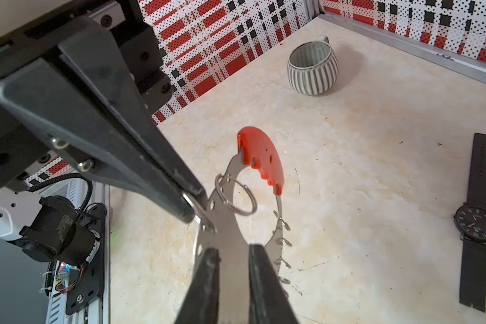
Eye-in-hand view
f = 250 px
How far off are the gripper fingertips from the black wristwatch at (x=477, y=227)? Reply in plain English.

The distance separating the black wristwatch at (x=477, y=227) from the fingertips is 354 mm.

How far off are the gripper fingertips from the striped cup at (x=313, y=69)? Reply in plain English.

The distance separating the striped cup at (x=313, y=69) from the fingertips is 444 mm.

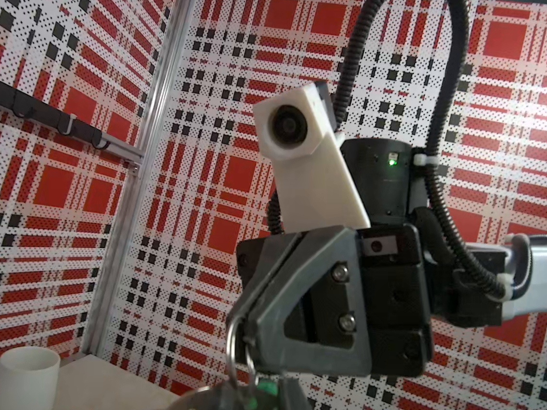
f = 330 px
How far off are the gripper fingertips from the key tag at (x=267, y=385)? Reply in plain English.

The distance separating the key tag at (x=267, y=385) from the fingertips is 12 mm.

